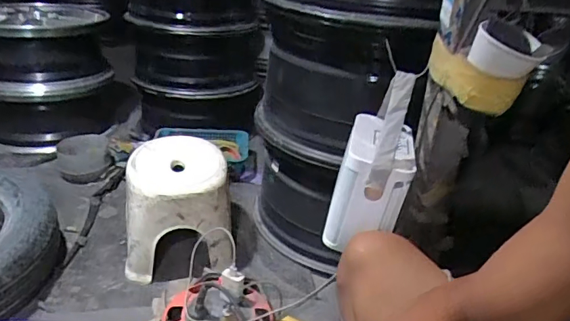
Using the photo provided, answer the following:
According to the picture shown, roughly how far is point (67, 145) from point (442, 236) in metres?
1.040

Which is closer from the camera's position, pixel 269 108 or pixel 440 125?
pixel 440 125

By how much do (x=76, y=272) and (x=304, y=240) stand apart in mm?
507

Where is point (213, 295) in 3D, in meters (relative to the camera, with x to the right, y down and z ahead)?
(-0.133, 0.251, 0.860)

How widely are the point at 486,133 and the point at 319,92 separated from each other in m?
0.347

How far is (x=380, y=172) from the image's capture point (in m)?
0.632

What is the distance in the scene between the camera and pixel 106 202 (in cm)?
121.4

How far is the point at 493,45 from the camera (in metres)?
0.540

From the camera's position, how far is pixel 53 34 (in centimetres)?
117.4

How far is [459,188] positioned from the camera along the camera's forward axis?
71.0 centimetres

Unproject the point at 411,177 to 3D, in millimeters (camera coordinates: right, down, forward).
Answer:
(175, 23, 643)

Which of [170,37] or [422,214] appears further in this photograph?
[170,37]

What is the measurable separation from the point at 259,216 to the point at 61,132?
0.653 m

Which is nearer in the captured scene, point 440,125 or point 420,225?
point 440,125

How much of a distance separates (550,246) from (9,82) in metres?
1.339

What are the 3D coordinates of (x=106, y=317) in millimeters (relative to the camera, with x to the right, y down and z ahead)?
(-359, 315, 931)

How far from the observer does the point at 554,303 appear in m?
0.320

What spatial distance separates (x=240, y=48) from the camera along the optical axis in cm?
146.9

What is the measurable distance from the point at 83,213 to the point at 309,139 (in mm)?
642

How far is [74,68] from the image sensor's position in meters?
1.285

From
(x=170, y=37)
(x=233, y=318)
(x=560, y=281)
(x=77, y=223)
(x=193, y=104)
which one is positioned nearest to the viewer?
(x=560, y=281)

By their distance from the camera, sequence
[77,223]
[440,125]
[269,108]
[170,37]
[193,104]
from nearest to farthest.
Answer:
[440,125] → [269,108] → [77,223] → [170,37] → [193,104]

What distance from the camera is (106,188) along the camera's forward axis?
1.279 m
